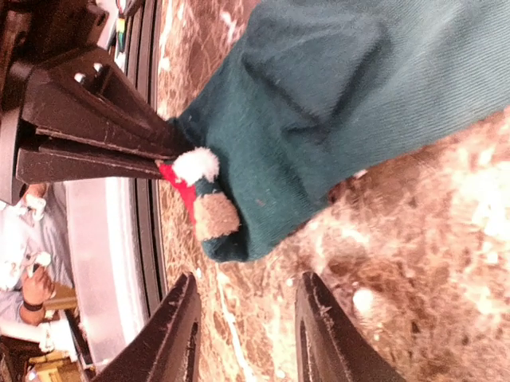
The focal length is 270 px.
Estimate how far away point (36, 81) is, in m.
0.067
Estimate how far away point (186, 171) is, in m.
0.113
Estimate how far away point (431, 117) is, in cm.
6.0
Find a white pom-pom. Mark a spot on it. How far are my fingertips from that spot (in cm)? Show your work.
Where the fingertips would meet: at (250, 288), depth ≈ 8.1 cm
White pom-pom: at (199, 163), depth ≈ 11.3 cm
Forward = object depth − fingertip depth = 11.3 − 8.1 = 3.2 cm
Right of the fingertips ≈ -2.1 cm
Down from the fingertips ≈ -4.2 cm
Distance = √(forward² + right² + down²) = √(3.2² + (-2.1)² + (-4.2)²) = 5.7 cm
